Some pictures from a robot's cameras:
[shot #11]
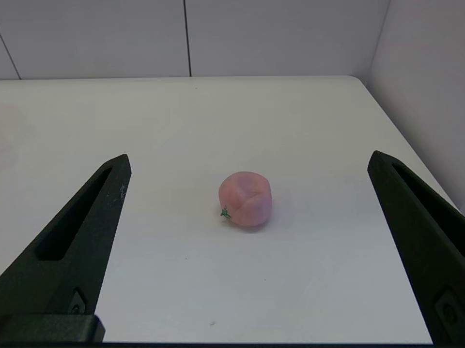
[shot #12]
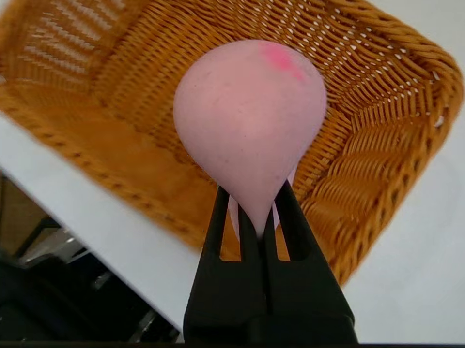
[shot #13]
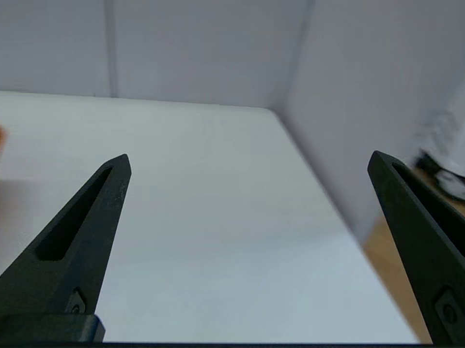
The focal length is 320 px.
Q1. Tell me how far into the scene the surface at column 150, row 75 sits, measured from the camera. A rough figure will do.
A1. 70 cm

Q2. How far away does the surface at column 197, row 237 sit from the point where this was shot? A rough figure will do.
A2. 45 cm

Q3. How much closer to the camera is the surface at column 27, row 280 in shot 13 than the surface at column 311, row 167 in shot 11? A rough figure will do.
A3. 43 cm

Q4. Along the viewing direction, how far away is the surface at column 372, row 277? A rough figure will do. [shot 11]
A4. 36 cm

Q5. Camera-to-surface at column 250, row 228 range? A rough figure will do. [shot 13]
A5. 49 cm

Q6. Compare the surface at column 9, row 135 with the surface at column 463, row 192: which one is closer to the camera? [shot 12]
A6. the surface at column 9, row 135

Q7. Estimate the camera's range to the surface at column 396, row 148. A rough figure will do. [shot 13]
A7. 48 cm

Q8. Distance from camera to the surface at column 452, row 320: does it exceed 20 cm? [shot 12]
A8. yes

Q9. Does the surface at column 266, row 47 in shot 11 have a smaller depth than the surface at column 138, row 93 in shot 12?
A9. no

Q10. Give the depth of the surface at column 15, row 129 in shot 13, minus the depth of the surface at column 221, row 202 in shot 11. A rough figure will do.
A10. 17 cm

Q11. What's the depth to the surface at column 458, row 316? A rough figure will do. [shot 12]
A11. 33 cm

